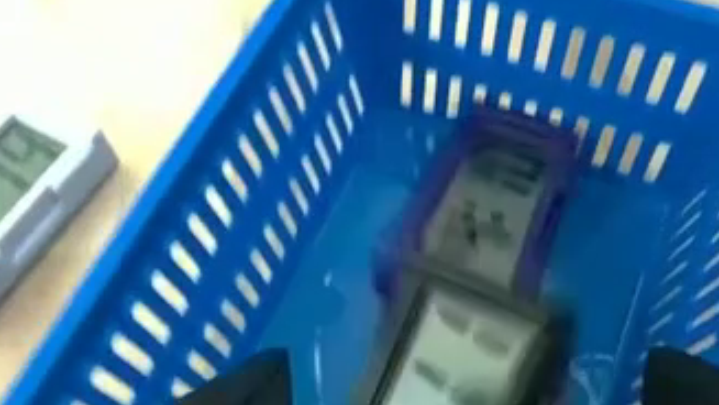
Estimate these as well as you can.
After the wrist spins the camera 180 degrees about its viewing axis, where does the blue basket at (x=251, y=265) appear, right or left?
right
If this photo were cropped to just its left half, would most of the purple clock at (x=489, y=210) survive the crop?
no
